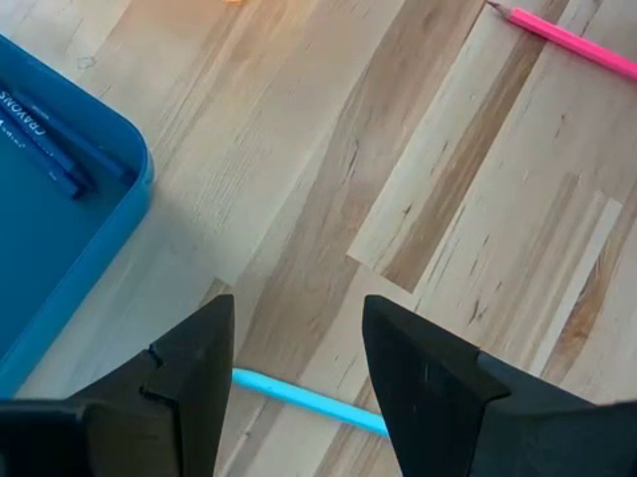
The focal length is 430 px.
Could you tell me the side and height adjustment to line the gripper up with the light-blue stick at [307, 399]? -> right 0.011 meters, then down 0.104 meters
How far in the gripper's pointing direction does the light-blue stick at [307, 399] lie beyond the fingertips? -> 0.093 meters
